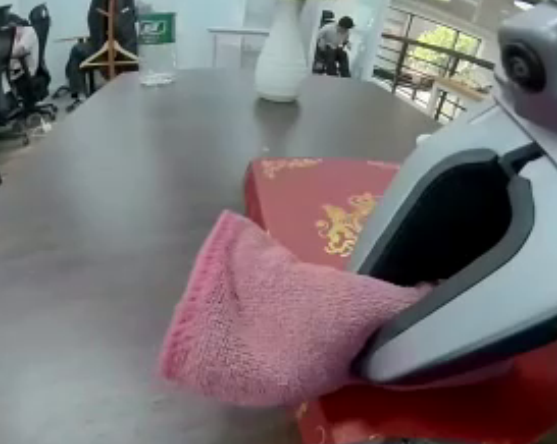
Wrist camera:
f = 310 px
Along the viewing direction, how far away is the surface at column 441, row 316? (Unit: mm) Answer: 89 millimetres
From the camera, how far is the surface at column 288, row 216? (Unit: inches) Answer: 8.5 inches
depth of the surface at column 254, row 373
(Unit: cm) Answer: 10.9 centimetres
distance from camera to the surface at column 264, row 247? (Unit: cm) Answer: 13.4 centimetres
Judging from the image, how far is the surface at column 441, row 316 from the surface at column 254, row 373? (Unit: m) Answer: 0.072 metres
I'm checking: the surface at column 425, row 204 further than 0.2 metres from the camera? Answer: no
